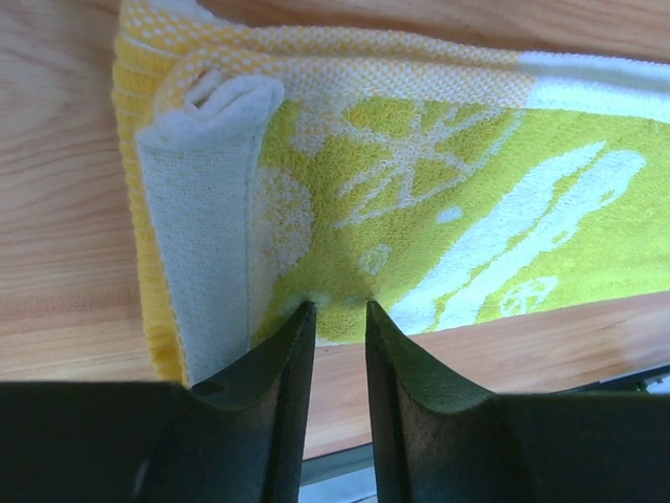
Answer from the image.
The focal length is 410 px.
<question>Give me the difference in range between the point at [579, 297] and the point at [68, 85], the first being farther. Write numbers in words.</question>
<answer>Five inches.</answer>
<question>Compare the depth of the point at [76, 112] and the point at [119, 221]; which is closer to the camera?</question>
<answer>The point at [76, 112].</answer>
<question>The point at [152, 462] further away than the point at [159, 358]? Reply YES or NO.</question>
<answer>NO.</answer>
<question>From where this photo was taken, how far away is the point at [627, 364]? Write numbers in words.</question>
<answer>Nineteen inches.</answer>
<question>For the log: distance between the point at [76, 112] and the point at [119, 221]? Write numbers in words.</question>
<answer>One inch.</answer>
<question>Estimate the true distance between the point at [68, 85] and the point at [579, 297]. Write numbers in words.</question>
<answer>Nine inches.</answer>
